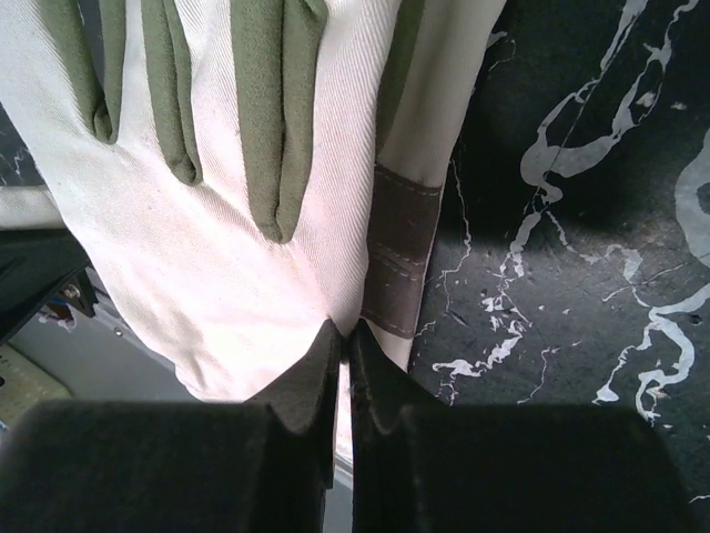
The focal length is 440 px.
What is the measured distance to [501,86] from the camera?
0.405ft

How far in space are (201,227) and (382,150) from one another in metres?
0.061

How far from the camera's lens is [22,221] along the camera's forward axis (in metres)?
0.187

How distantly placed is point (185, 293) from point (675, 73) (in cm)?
16.3

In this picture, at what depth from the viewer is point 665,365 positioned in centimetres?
14.3

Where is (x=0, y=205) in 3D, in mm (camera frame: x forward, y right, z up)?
(180, -149, 27)

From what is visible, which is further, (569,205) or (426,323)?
(426,323)

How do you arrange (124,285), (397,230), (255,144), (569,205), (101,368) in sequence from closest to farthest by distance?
(255,144) < (569,205) < (397,230) < (124,285) < (101,368)

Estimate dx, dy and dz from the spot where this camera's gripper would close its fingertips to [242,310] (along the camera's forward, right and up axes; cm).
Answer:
(0.8, -3.8, 0.5)

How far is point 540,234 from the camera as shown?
0.464ft

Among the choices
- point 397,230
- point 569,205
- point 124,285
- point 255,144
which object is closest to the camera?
point 255,144

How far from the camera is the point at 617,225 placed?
0.419ft

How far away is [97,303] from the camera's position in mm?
389

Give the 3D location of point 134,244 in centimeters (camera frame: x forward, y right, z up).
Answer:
(15.6, -8.0, 1.0)

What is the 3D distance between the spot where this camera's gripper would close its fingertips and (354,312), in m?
0.021

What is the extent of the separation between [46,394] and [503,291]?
73.2cm

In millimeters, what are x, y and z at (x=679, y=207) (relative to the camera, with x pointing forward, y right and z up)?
(117, 88, 17)

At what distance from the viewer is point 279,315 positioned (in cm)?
15.3

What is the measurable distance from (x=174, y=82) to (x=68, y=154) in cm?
5.7

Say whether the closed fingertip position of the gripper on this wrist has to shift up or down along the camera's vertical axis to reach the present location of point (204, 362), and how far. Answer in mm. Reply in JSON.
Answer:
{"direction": "down", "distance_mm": 22}

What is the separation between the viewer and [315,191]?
0.359 ft

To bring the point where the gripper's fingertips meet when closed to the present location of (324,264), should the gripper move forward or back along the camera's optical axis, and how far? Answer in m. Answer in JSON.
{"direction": "back", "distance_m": 0.028}

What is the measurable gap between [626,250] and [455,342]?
0.079 metres

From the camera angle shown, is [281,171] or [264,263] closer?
[281,171]

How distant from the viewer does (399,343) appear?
19.0 cm

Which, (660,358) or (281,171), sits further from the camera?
(660,358)

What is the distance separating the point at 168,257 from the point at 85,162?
0.129 ft
